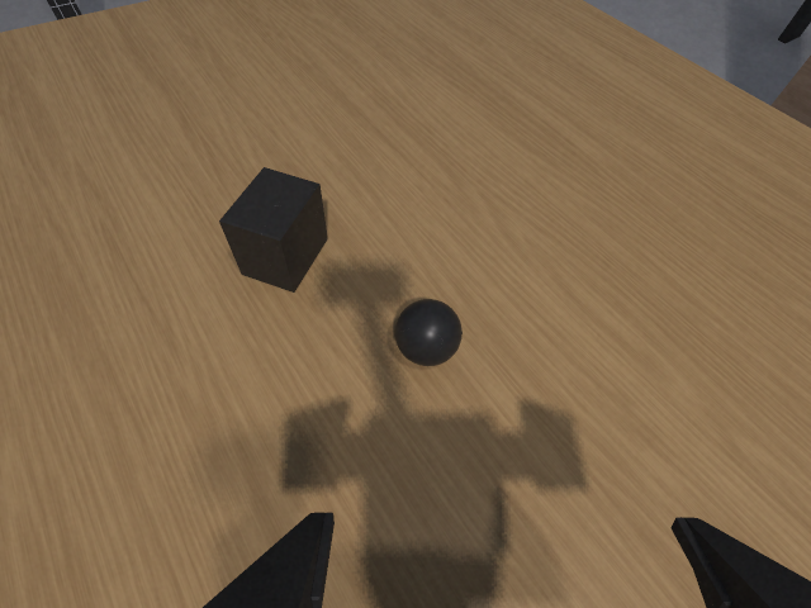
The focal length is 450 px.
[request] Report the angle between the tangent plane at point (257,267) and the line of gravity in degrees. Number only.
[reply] 0
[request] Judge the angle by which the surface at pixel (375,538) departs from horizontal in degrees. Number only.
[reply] 0
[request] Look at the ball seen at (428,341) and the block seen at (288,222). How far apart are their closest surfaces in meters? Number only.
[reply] 0.08
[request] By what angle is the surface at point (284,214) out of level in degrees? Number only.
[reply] 0
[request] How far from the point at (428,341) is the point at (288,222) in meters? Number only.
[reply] 0.11
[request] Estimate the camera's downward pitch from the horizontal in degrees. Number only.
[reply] 57
